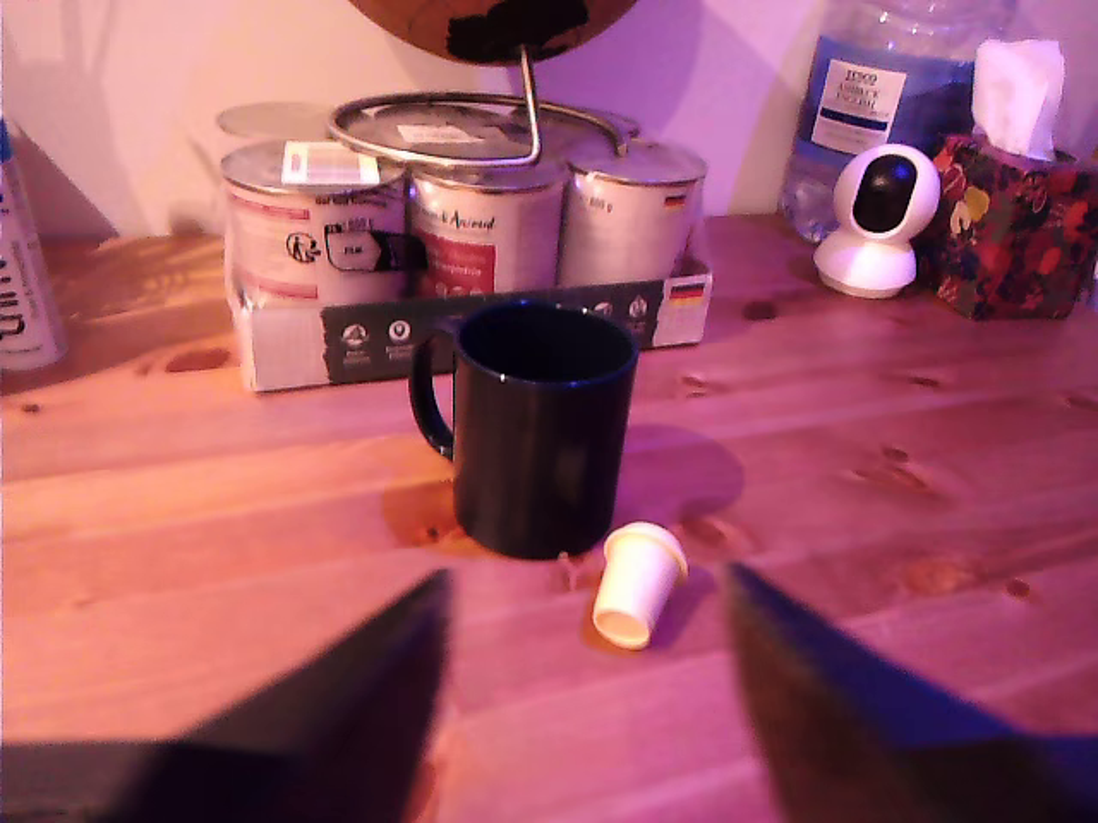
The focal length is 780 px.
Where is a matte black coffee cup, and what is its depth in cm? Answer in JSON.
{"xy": [546, 419], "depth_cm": 31.8}
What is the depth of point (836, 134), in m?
0.70
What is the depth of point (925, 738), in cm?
7.7
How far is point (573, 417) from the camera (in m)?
0.32
